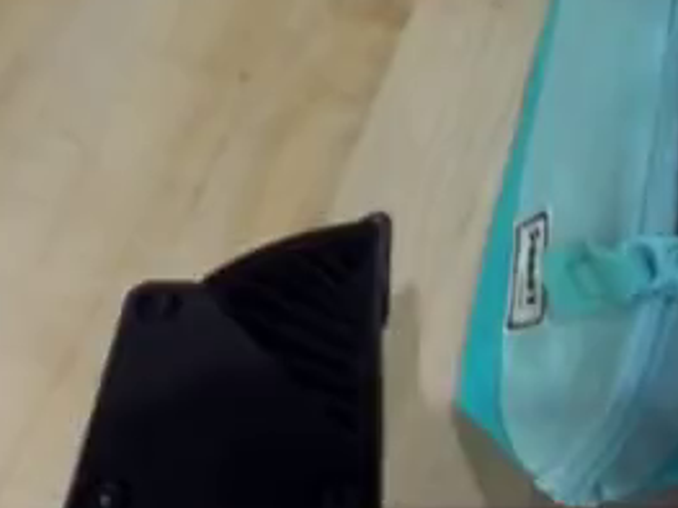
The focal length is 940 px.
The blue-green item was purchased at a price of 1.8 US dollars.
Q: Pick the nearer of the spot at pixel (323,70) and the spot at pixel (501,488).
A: spot at pixel (501,488)
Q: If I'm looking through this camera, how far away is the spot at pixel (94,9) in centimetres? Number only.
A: 36.4
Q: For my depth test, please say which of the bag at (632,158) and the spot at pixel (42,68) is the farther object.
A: spot at pixel (42,68)
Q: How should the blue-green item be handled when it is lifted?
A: It should be grasped gently by its body, without pulling on the zip tab.
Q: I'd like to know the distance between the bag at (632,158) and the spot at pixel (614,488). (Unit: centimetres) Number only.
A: 8.9
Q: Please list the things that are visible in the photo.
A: Zippered pouch, black gripper part, wooden surface
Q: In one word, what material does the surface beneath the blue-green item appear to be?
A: Wood
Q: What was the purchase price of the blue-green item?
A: 1.8 US dollars
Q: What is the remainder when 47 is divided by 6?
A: Five
